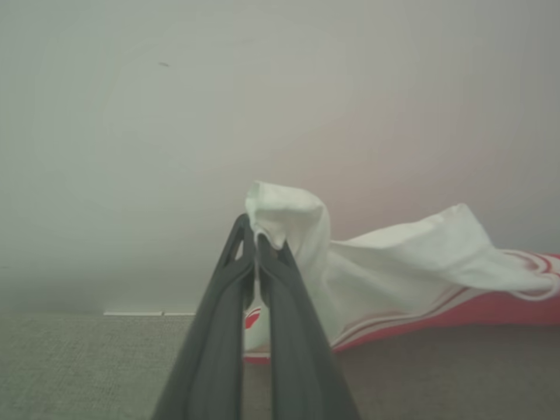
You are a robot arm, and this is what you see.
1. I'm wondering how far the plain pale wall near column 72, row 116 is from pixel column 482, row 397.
433 millimetres.
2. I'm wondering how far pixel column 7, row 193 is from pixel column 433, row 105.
492 millimetres.
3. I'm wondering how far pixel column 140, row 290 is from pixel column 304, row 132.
303 millimetres.
